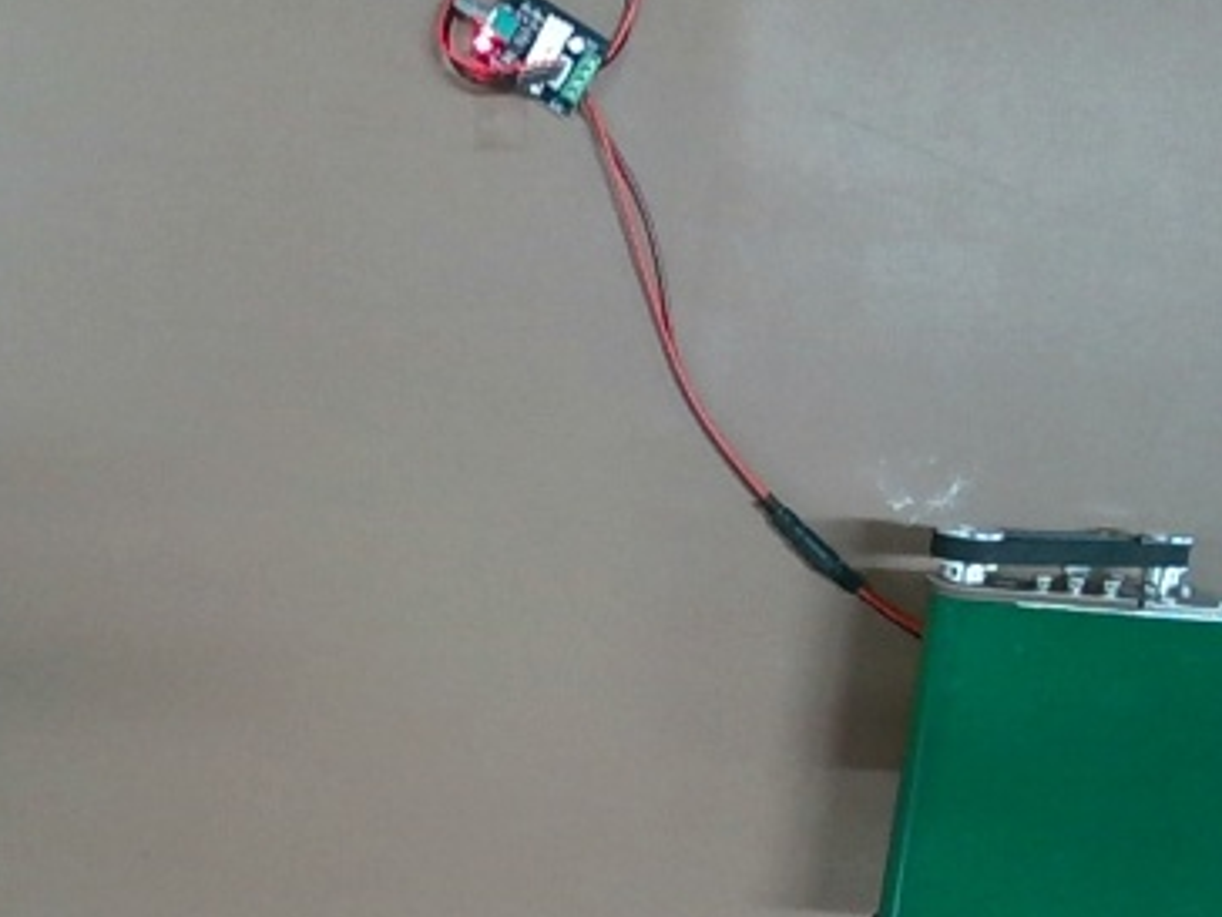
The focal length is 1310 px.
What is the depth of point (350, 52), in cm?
53.9
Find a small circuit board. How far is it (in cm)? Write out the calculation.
Pixel: (528, 35)
Edges: (485, 16), (588, 79)
Span in the image = sqrt((588 - 485)^2 + (79 - 16)^2) = 121 px
Real span ≈ 4.9 cm
Distance = focal length * real span / span in the image = 1310 * 4.9 / 121 = 53.0 cm
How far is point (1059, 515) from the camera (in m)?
0.58
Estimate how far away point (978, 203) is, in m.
0.56
